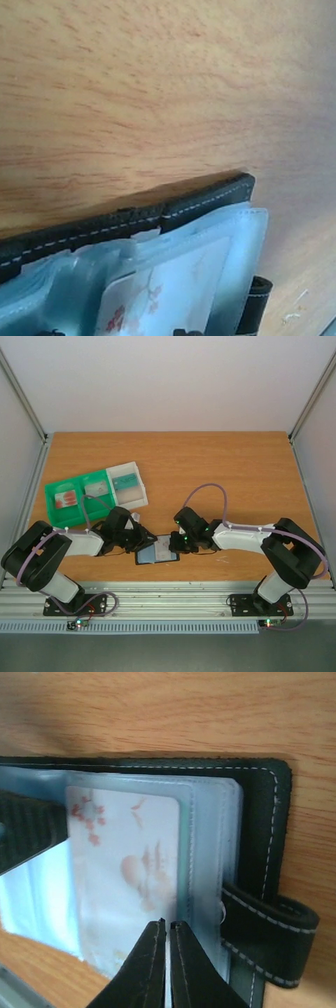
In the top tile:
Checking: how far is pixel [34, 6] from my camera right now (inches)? 2.7 in
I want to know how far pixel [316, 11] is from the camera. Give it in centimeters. 16.7 cm
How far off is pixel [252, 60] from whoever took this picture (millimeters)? 137 mm
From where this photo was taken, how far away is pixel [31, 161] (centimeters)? 7.7 cm
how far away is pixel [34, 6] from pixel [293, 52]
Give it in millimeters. 113 mm
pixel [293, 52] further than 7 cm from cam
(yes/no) yes
